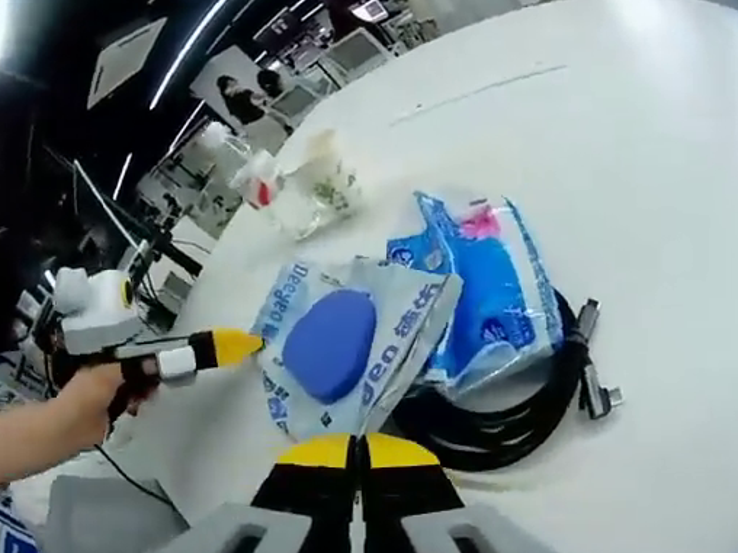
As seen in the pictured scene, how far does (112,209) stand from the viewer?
512 mm

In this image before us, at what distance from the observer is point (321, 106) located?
942 millimetres

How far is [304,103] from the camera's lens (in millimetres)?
2492

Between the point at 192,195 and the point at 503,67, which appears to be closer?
the point at 503,67

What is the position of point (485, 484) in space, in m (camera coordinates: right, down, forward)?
(0.058, 0.098, 0.114)

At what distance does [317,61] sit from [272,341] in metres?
3.70

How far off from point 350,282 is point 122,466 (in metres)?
0.59

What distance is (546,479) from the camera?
9.9 cm

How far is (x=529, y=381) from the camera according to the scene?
0.430 ft

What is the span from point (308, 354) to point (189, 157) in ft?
18.76

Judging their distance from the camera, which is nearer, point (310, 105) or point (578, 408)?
point (578, 408)

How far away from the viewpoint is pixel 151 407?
1.289ft

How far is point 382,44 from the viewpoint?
2.05 m

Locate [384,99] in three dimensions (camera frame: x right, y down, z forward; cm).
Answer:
(3.6, -36.6, 55.5)

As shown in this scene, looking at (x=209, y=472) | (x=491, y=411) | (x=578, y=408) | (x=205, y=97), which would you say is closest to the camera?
(x=578, y=408)

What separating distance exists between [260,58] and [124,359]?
6463 millimetres

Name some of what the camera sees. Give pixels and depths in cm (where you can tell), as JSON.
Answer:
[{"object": "blue-and-pink packet", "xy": [488, 291], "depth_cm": 15.1}, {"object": "coiled black cable", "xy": [526, 407]}]

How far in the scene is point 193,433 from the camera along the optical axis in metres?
0.27
